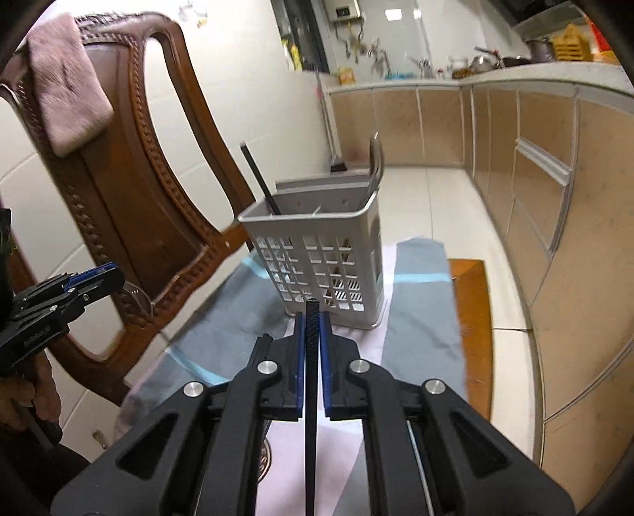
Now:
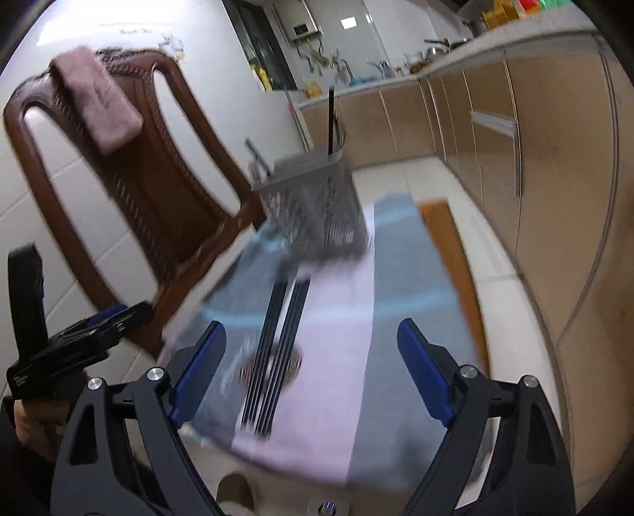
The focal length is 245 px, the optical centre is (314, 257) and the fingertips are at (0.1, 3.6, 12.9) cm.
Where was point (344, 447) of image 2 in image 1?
out of view
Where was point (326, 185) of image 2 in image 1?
[340, 245]
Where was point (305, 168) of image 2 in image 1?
[315, 207]
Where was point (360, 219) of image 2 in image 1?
[378, 282]
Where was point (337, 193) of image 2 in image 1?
[353, 254]
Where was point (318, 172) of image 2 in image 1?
[331, 222]
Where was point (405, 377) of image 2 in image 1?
out of view
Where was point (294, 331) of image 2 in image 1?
[268, 423]
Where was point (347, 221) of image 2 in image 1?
[360, 287]
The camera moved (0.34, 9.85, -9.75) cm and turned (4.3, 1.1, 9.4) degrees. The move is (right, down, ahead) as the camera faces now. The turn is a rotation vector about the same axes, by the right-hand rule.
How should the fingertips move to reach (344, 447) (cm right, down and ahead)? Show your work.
In image 1: out of view, so can't triangulate
Estimated depth ≈ 15.4 cm
Right of the camera ≈ 2.5 cm
Down from the camera ≈ 15.5 cm
Offset = (right, down, depth) - fingertips = (2.5, 15.5, 15.4) - (0.1, 3.6, 12.9) = (2.4, 11.9, 2.5) cm
Would closing now pinch that exact spot? no
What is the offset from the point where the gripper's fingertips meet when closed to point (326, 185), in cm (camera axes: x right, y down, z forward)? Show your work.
In image 1: (340, 245)
Lens distortion: small
With the camera's turn undone = (340, 245) rotated by (-4.3, -1.1, -9.4) degrees = (334, 260)
Shift in y = 260 - 185 = 75 px
Pixels from centre = 260 - 257 = 3 px
Depth = (focal length * move down - pixels from centre * move ahead) / shift = (245 * 9.85 - 3 * (-9.75)) / 75 = (2413.25 - (-29.25)) / 75 = 2442.5 / 75 = 32.6 cm
Right of the camera ≈ 1.7 cm
Down from the camera ≈ -9.9 cm
Offset = (right, down, depth) - fingertips = (1.7, -9.9, 32.6) - (0.1, 3.6, 12.9) = (1.6, -13.5, 19.7) cm
Would closing now pinch that exact spot? no
